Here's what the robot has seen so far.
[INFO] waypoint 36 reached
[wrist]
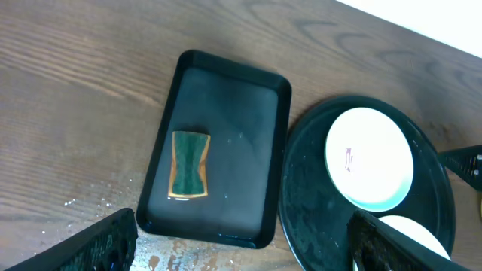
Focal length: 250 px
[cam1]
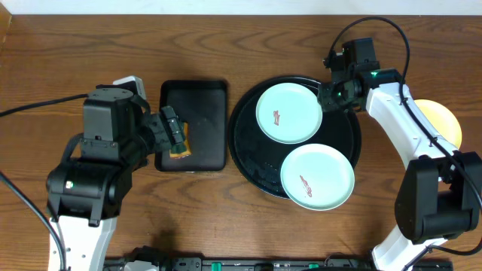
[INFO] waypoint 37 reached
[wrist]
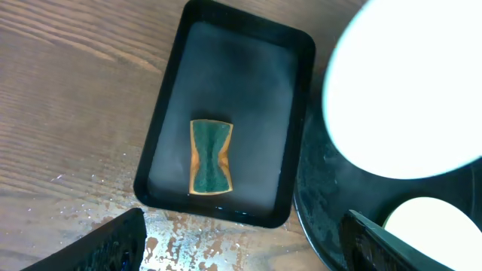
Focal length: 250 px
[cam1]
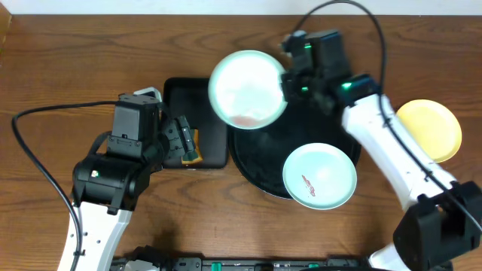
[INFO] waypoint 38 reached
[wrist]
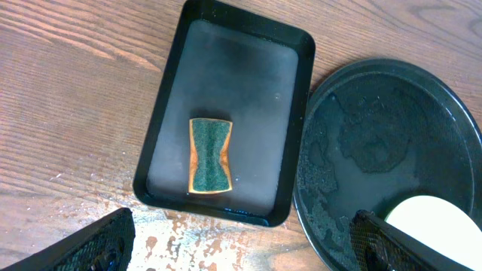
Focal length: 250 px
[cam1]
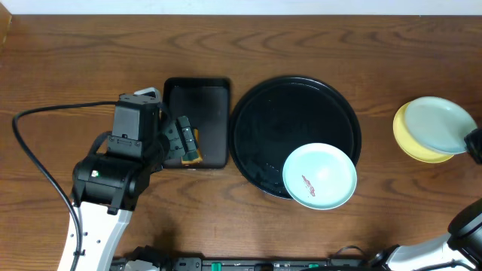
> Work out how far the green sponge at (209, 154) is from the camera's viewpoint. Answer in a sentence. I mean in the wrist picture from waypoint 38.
The camera is separated from the green sponge at (209, 154) by 11.9 inches.
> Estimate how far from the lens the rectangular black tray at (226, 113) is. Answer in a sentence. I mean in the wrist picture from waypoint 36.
The distance from the camera to the rectangular black tray at (226, 113) is 16.1 inches.
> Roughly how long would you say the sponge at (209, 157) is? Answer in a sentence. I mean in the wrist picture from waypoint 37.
The object referred to as the sponge at (209, 157) is roughly 3.7 inches long.
